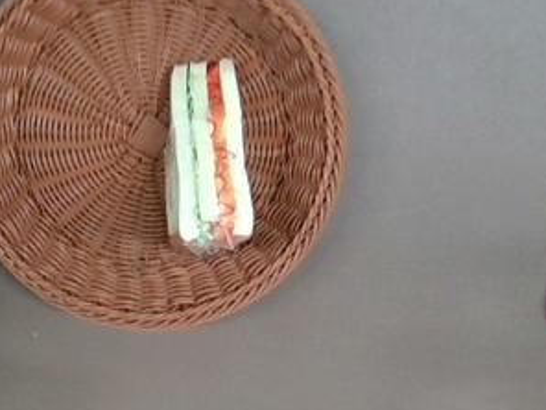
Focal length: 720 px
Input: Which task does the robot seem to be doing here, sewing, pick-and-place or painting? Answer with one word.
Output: Pick-and-place
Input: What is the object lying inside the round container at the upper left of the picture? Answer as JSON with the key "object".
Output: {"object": "sandwich"}
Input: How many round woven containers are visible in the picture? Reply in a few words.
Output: Just one
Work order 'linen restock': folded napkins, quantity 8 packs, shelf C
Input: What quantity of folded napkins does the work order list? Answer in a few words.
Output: 8 packs
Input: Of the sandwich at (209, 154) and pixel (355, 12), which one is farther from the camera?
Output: pixel (355, 12)
